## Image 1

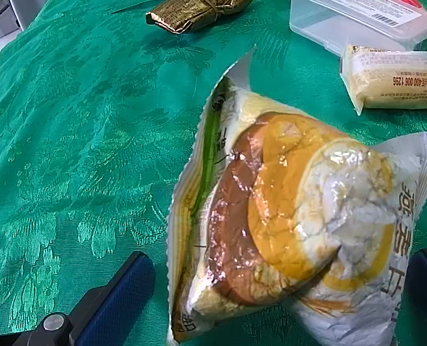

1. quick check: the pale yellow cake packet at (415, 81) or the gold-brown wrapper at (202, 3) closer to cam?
The pale yellow cake packet.
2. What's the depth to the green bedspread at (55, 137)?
17.6 cm.
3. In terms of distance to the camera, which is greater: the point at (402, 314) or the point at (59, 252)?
The point at (59, 252).
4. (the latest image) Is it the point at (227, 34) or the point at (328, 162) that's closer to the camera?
The point at (328, 162).
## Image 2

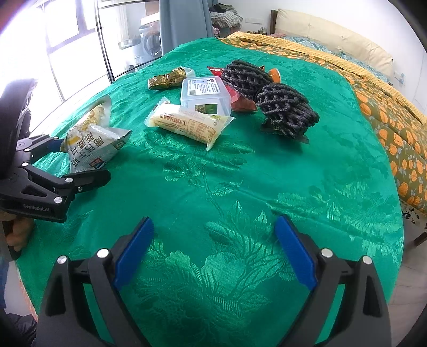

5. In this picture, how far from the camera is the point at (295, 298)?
7.6 cm.
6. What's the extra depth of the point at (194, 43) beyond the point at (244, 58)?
8.4 cm.
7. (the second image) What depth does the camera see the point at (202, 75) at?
31.4 cm.
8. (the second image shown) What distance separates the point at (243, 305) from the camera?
7.7 cm.
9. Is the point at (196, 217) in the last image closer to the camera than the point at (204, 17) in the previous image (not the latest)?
Yep.
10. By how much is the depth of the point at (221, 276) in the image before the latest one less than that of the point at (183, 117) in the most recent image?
8.3 cm.
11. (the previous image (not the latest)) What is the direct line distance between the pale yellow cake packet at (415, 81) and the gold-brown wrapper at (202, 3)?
15.9 cm.
